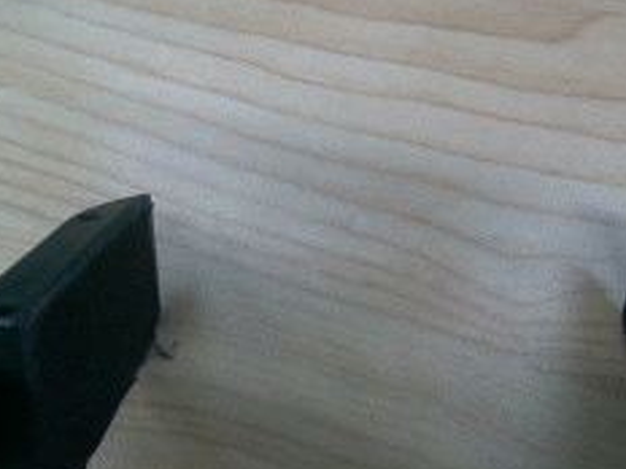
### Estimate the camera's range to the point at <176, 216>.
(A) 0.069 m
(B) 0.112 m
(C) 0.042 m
(B)

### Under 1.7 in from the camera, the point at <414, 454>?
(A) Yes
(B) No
(B)

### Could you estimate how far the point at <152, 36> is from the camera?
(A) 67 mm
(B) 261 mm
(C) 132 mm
(C)

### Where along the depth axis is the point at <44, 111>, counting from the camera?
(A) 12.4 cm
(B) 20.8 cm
(A)

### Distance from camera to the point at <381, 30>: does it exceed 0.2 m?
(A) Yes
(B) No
(B)

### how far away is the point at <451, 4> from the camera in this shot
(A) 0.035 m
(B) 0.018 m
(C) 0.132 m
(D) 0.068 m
(C)

